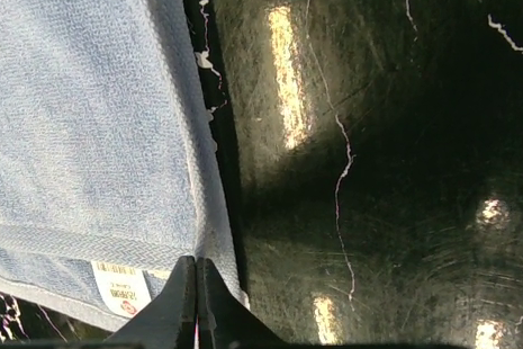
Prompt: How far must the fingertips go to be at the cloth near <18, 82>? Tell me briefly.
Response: Estimated at 9.8 cm.

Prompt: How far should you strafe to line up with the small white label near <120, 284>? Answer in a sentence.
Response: That's 3.4 cm left.

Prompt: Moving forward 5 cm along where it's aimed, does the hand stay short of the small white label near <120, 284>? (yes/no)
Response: No.

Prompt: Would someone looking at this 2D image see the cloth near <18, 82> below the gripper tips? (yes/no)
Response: No.

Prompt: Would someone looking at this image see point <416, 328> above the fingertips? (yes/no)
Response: No.

